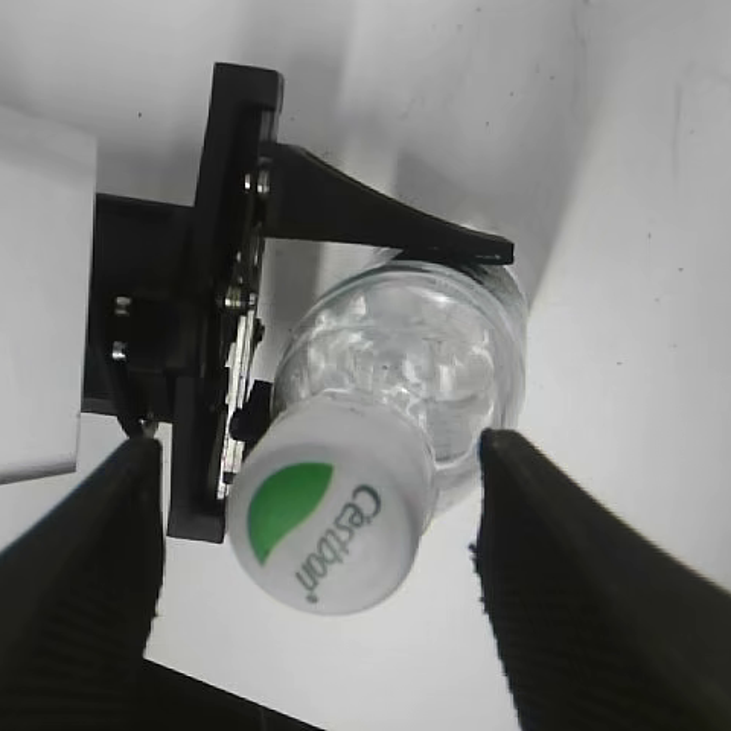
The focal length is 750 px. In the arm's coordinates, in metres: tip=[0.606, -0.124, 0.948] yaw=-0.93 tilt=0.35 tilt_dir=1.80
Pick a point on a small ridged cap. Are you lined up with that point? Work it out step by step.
Small ridged cap: pixel (329, 524)
Spot straight below the gripper: (320, 493)
Offset right in the image ≈ 0.004 m
Offset up in the image ≈ 0.000 m
Image right, in the arm's axes = (cos(yaw), sin(yaw)) = (cos(-0.93), sin(-0.93)) = (0.598, -0.802)
Image up, in the arm's axes = (-sin(yaw), cos(yaw)) = (0.802, 0.598)
Move = offset right * image right + offset up * image up = 0.004 * (0.598, -0.802) + 0.000 * (0.802, 0.598) = (0.002, -0.003) m
Target = tip + move = (0.606, -0.124) + (0.002, -0.003) = (0.608, -0.127) m
Length of the move = sqrt(0.002^2 + (-0.003)^2) = 0.004 m
Lined up (within 0.02 m)? 0.004 < 0.02, so yes
